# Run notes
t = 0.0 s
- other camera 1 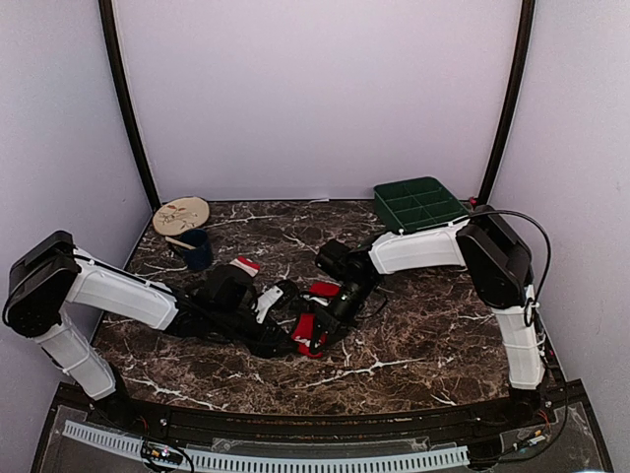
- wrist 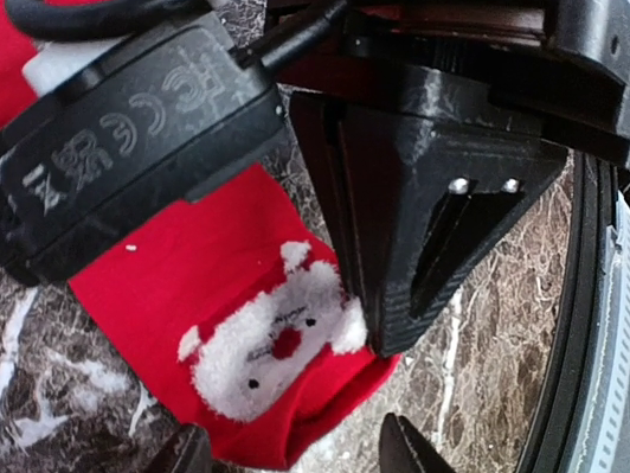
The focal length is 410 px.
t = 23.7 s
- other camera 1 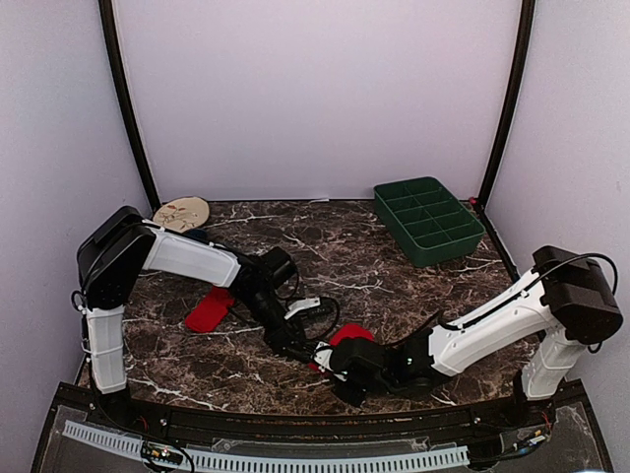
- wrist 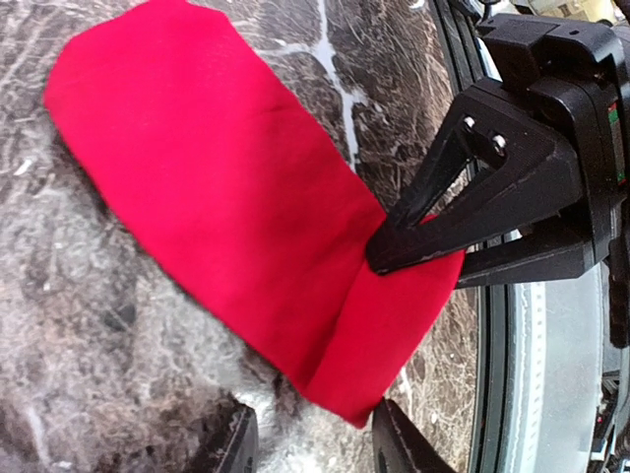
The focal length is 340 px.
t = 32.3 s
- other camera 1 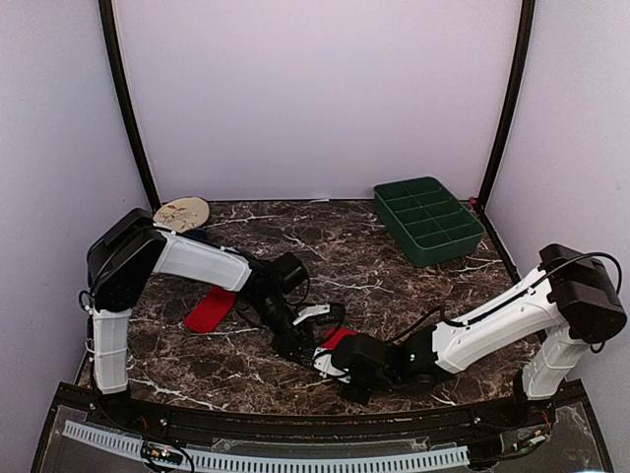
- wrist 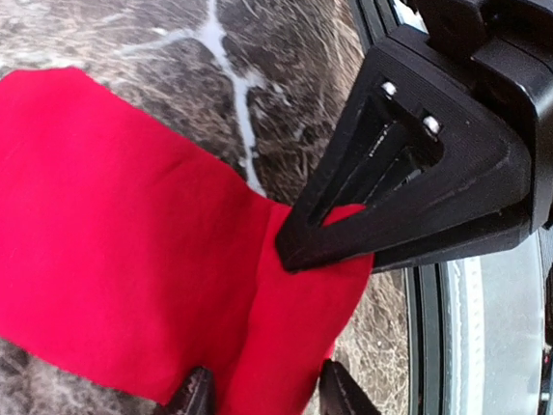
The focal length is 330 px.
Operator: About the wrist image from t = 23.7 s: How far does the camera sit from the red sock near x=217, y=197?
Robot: 10 centimeters.
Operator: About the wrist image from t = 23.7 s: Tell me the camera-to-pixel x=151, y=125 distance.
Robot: 9 centimeters.
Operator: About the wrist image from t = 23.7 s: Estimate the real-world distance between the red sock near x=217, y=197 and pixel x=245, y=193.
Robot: 1 centimeter.
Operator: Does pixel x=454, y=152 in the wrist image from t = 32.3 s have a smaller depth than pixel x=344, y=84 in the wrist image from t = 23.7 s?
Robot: Yes.
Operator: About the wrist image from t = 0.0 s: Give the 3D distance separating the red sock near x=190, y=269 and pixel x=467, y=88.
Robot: 10 centimeters.
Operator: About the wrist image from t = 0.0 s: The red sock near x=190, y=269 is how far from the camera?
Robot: 12 centimeters.
